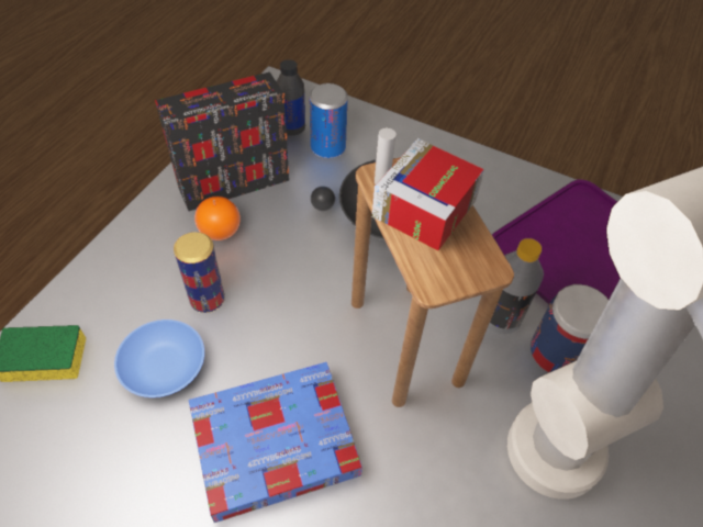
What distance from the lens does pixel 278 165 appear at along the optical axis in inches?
42.57

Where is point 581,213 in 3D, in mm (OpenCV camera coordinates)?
(403, -88, 1098)

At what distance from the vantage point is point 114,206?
200.6 centimetres

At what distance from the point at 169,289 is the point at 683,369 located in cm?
78.2

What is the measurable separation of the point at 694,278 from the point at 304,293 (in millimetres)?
621

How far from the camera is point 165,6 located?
268.3 cm

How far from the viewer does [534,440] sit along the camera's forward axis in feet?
2.656

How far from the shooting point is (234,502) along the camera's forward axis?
75.6 cm

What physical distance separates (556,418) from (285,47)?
2.171 m

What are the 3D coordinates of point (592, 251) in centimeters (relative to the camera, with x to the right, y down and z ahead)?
(40.3, -1.9, 104.7)

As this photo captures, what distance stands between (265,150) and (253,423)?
45.3cm

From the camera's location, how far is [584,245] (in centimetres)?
105.5

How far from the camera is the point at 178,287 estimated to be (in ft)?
3.215

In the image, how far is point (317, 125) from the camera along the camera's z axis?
1101 millimetres

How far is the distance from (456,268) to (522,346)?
319mm

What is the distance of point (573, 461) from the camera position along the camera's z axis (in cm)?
76.5

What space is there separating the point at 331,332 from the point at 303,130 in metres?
0.445

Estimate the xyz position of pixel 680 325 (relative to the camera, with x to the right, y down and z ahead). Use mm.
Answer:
(280, 53, 532)
